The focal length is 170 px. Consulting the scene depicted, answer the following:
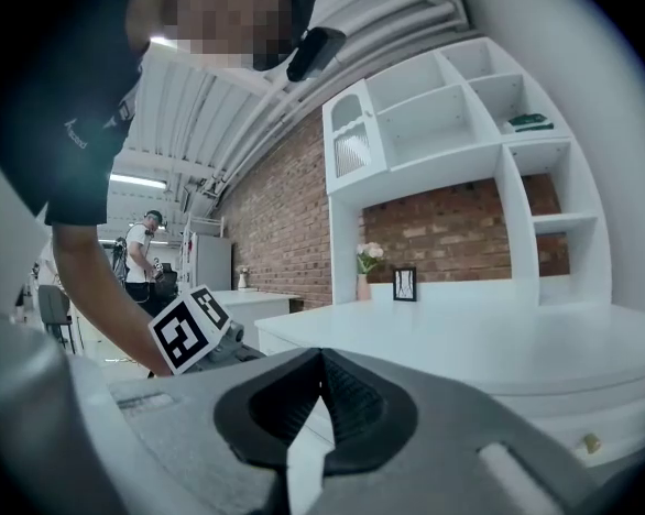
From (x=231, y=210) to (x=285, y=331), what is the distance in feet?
9.717

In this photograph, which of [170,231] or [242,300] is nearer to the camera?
[242,300]

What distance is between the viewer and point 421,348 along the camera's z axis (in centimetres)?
22.4

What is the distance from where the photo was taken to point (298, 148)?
4.940 feet

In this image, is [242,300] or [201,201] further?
[201,201]

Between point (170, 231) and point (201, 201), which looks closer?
point (201, 201)

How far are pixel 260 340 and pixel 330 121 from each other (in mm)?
1081

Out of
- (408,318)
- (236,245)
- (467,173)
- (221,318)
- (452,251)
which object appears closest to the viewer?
(221,318)

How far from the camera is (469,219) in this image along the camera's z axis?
0.605 metres

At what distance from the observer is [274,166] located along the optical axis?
1.798 meters

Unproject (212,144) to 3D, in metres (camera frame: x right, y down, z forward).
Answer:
(-1.739, -1.798, 2.072)

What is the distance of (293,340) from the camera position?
0.334 metres

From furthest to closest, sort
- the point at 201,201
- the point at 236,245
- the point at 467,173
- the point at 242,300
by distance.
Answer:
the point at 201,201
the point at 236,245
the point at 242,300
the point at 467,173

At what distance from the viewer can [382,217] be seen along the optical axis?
905mm

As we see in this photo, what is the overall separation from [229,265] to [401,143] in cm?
246.9

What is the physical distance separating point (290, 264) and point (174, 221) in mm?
5511

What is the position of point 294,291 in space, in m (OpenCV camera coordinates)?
(-0.244, 0.291, 1.412)

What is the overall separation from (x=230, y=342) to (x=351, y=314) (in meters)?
0.416

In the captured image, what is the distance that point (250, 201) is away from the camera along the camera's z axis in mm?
2156

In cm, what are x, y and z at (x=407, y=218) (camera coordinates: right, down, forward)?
(44.9, -20.8, 80.9)

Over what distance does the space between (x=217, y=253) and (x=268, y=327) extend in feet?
7.245

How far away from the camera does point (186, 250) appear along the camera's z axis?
2.288m

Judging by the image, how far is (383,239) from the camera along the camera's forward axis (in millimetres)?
898
